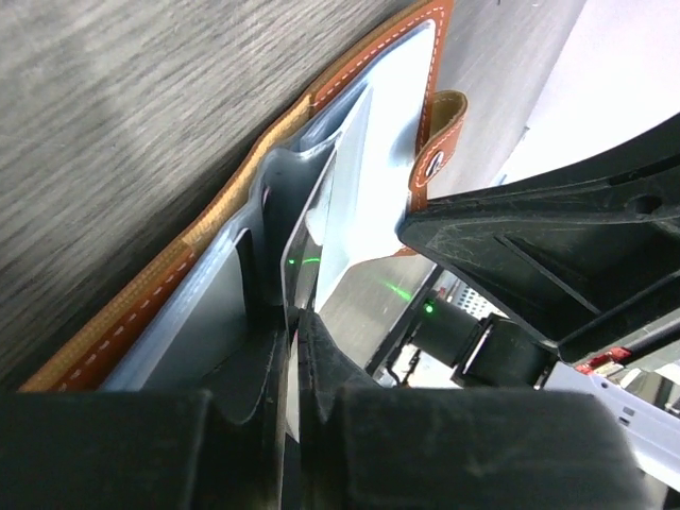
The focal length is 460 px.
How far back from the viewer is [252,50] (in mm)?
79

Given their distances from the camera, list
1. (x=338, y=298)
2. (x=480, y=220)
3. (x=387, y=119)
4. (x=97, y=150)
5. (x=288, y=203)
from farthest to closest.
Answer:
1. (x=338, y=298)
2. (x=480, y=220)
3. (x=387, y=119)
4. (x=288, y=203)
5. (x=97, y=150)

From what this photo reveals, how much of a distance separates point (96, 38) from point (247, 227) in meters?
0.05

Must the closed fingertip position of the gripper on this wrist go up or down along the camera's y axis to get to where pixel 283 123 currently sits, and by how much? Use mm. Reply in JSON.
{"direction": "up", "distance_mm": 46}

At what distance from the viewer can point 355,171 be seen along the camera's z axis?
0.13m

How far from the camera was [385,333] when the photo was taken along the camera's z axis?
0.45m

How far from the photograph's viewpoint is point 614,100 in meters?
0.56

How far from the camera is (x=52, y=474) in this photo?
29 mm

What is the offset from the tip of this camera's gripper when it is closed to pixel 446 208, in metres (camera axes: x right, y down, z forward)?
(0.058, -0.036, 0.030)

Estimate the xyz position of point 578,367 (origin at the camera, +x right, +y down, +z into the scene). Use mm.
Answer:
(95, 45, 192)

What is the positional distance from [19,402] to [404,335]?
487 millimetres

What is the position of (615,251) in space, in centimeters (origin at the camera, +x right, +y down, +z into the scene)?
(10.0, -0.1, 17.7)

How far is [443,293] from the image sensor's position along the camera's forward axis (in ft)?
1.86

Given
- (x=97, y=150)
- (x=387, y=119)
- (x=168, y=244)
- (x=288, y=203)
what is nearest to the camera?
(x=97, y=150)

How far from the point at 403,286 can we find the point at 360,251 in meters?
0.22

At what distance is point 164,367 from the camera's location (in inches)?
3.26

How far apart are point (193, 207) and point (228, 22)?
3.4cm

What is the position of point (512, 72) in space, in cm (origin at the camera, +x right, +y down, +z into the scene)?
(11.8, -12.6, 32.8)

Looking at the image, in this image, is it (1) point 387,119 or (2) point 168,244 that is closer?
(2) point 168,244

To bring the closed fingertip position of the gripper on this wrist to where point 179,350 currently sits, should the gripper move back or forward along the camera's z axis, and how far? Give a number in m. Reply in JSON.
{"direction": "back", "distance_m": 0.063}

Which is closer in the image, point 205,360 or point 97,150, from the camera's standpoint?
point 97,150

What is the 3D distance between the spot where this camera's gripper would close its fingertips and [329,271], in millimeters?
20

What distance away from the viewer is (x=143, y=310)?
0.08 meters

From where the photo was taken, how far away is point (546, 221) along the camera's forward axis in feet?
0.55

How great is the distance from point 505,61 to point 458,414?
294 millimetres

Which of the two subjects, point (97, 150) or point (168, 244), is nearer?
point (97, 150)
